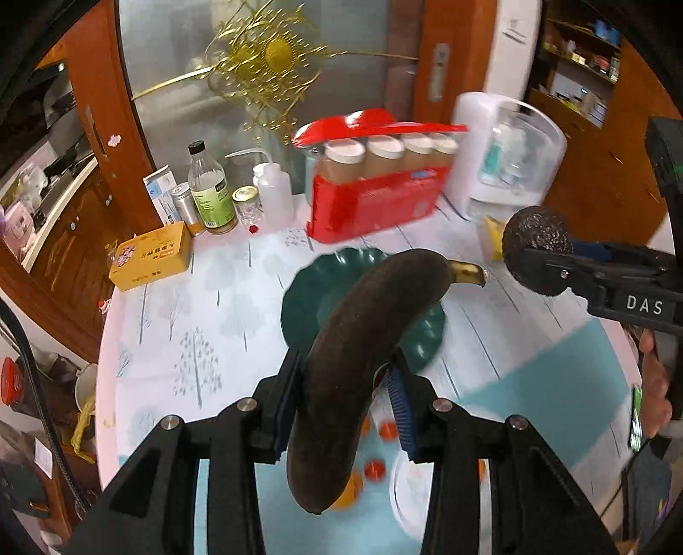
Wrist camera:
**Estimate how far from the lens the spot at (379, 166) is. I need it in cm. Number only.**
35.9

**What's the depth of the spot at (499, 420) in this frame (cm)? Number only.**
29.5

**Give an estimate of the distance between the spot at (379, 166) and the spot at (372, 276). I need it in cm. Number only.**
30.7

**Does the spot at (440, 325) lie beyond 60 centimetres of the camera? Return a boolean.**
False

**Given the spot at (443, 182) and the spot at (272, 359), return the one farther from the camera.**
spot at (443, 182)

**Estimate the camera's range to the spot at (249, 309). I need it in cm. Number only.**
39.6

